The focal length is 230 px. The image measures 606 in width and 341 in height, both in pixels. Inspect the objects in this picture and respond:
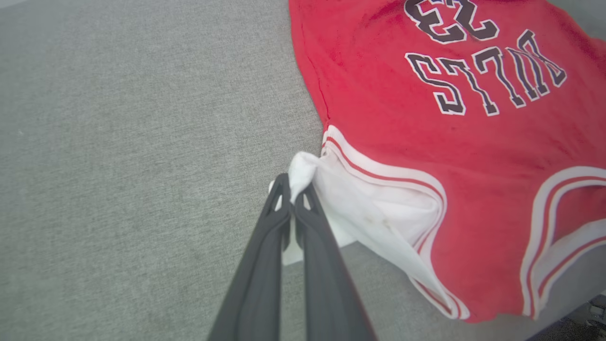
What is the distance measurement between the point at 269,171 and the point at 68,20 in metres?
0.294

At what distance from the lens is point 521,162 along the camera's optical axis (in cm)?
17.4

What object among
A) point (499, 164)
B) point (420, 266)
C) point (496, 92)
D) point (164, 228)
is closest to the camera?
point (420, 266)

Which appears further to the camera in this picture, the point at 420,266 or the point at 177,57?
the point at 177,57

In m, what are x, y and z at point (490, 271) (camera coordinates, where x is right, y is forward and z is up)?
(0.119, 0.143, -0.070)

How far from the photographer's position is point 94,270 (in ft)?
0.449

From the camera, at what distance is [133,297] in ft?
0.435

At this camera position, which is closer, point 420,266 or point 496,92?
point 420,266

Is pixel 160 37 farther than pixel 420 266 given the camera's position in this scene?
Yes

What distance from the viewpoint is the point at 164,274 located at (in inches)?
5.43

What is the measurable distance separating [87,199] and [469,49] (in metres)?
0.339

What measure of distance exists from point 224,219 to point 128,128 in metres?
0.107

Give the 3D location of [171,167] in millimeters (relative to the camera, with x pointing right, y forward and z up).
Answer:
(-93, 164, -4)

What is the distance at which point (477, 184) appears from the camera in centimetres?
16.4

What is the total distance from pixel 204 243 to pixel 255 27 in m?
0.201

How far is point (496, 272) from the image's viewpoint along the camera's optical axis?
143 mm

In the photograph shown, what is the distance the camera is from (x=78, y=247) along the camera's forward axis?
14.1 cm

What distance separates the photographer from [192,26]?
0.227 m

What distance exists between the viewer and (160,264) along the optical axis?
0.140 m

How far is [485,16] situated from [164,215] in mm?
353

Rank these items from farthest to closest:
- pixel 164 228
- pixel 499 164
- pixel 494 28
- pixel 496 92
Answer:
pixel 494 28, pixel 496 92, pixel 499 164, pixel 164 228

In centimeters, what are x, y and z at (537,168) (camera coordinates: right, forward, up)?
(18.1, 17.3, -0.6)

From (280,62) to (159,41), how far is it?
12.0 centimetres
